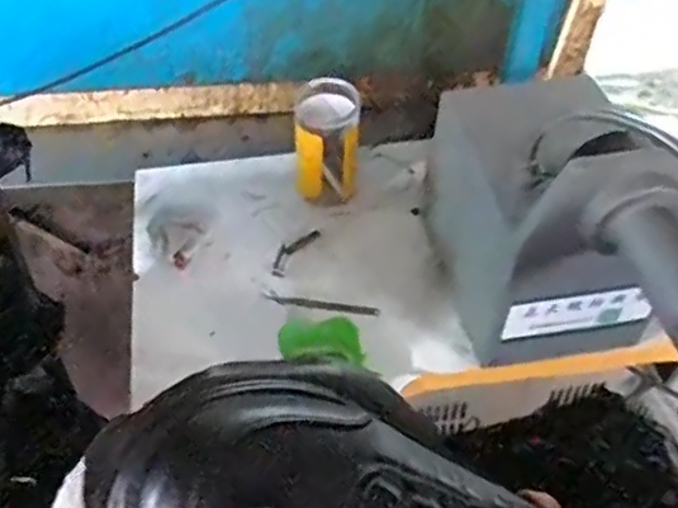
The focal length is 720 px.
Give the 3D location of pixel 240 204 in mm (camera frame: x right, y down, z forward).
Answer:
(-141, -71, 1023)

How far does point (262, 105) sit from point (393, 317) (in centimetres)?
51.5

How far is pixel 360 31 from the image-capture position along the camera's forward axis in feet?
3.898

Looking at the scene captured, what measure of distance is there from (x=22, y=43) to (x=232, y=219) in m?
0.490

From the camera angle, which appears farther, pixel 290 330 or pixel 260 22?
pixel 260 22

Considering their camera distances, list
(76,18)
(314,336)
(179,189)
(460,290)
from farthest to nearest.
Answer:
(76,18), (179,189), (460,290), (314,336)

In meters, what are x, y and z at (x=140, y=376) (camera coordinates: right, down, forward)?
(-0.234, 0.145, 0.833)

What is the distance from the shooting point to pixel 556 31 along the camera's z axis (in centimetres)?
120.2

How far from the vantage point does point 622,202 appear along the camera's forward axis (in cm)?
66.3

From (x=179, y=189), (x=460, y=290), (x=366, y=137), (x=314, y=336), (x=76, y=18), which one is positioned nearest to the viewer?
(x=314, y=336)

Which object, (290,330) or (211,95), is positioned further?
(211,95)

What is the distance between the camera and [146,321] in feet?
2.882

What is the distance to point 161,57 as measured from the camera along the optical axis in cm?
117.2

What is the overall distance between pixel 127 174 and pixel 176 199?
0.667ft

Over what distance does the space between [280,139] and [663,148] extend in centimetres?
72.5

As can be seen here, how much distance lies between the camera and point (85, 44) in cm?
115.3

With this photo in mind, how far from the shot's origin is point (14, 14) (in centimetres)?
111.6

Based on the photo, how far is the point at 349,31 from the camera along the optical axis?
1.189 metres

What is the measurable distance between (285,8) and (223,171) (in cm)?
30.1

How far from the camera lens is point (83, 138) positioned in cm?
120.7

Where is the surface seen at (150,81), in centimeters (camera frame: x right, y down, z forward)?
(-31.8, -29.0, 119.4)

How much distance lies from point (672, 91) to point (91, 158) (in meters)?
1.048
